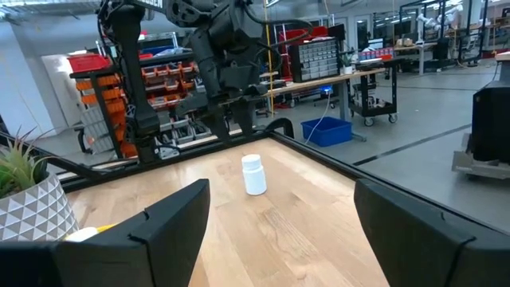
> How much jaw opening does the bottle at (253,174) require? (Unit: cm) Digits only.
3.7
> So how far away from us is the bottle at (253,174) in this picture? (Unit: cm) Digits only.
47.4
